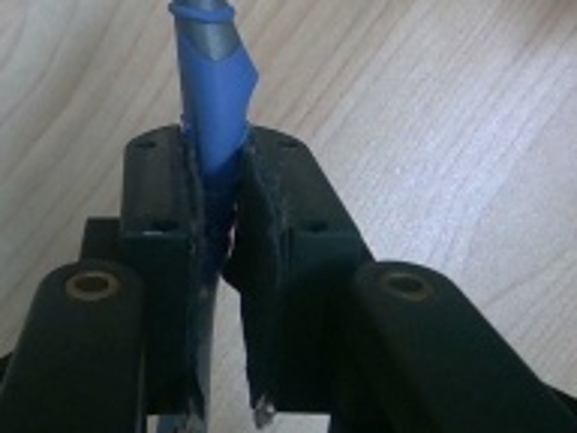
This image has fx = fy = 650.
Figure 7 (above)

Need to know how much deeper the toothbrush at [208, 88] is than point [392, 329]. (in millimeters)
24 millimeters.
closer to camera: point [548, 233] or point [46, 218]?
Point [46, 218].
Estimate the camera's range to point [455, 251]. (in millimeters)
173 millimeters.
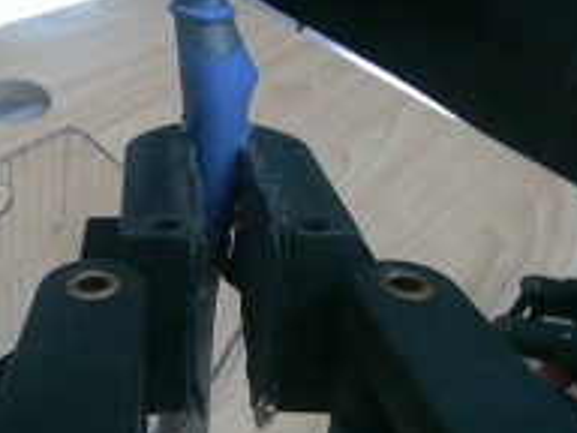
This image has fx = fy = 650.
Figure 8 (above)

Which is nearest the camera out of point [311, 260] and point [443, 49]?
Point [311, 260].
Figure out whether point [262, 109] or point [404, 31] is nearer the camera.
Point [262, 109].
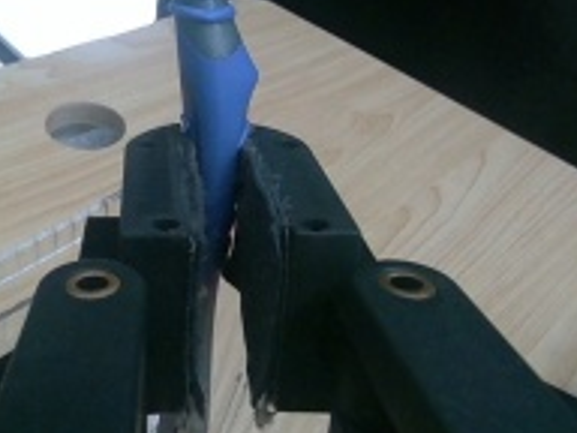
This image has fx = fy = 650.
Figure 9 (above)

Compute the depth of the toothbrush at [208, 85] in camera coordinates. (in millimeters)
94 millimeters.
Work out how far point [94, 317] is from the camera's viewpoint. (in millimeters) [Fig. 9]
65 millimeters.
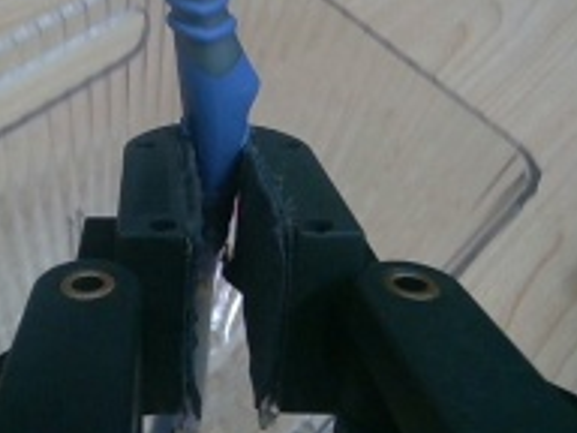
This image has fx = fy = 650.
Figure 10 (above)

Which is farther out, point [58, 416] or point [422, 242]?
Point [422, 242].
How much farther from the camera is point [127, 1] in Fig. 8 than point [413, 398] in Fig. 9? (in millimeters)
460 millimeters.
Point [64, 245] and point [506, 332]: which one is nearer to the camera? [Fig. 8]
Point [64, 245].
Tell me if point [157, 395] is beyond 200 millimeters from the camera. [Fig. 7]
No.
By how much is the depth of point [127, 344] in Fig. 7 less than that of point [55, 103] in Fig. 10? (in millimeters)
75 millimeters.
